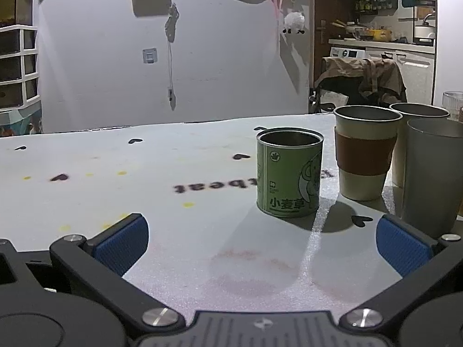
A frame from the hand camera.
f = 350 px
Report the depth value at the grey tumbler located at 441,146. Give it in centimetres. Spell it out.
twenty-seven centimetres
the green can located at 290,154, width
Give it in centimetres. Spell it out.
seven centimetres
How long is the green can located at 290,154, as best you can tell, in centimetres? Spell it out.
ten centimetres
